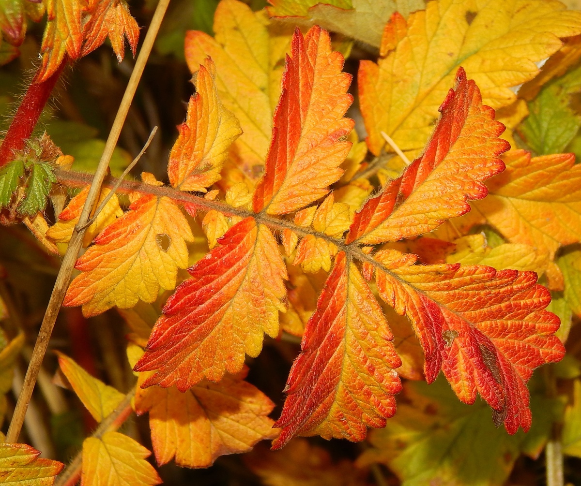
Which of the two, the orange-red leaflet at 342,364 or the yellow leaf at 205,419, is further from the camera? Of the orange-red leaflet at 342,364 and the yellow leaf at 205,419, the one with the larger depth is the yellow leaf.
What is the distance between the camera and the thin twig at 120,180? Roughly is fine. The thin twig at 120,180 has a depth from the camera of 185 millimetres.
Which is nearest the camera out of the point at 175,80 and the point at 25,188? Comparing the point at 175,80 and the point at 25,188, the smaller distance from the camera belongs to the point at 25,188.
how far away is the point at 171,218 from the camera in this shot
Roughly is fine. The z-distance from the camera to the point at 171,218 is 182 millimetres.
